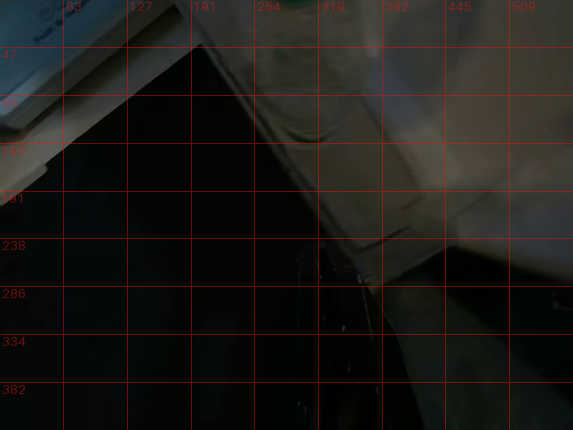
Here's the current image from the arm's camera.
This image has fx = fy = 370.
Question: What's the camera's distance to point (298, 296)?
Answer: Around 3.1 inches.

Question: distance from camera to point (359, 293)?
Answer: Around 3.2 inches.

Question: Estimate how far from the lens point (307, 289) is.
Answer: Around 3.2 inches.

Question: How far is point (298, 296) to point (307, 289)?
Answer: Around 0.1 inches.

